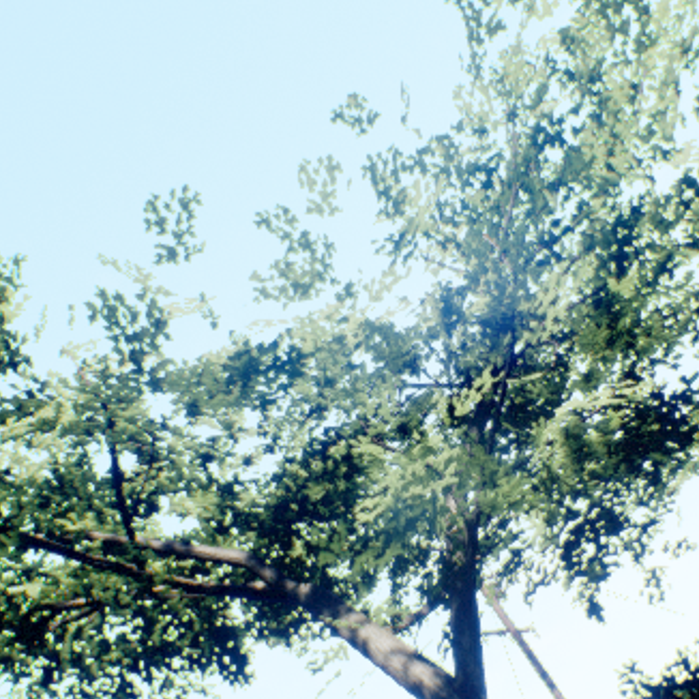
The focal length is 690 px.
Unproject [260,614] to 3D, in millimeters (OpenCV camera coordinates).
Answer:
(-1300, 4060, 10385)

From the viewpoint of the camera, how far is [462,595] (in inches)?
275

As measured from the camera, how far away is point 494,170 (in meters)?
9.08

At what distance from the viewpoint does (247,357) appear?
330 inches

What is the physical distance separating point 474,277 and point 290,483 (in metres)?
3.93

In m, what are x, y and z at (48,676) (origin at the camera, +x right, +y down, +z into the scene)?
(-3.68, 4.11, 8.79)

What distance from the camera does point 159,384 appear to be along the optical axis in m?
7.70

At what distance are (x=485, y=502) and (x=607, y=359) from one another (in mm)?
1795

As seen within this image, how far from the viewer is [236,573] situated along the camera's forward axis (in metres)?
10.3

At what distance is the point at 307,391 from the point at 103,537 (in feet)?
15.4

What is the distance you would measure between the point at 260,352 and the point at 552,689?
418 inches

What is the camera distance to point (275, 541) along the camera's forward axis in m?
10.3

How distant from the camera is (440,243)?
35.4 ft

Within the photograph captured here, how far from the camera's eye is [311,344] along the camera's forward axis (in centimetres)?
876

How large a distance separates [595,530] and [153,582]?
505 cm

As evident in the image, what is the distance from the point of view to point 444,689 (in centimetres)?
657

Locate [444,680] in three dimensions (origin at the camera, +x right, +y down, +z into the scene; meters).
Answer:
(0.99, 3.39, 6.65)
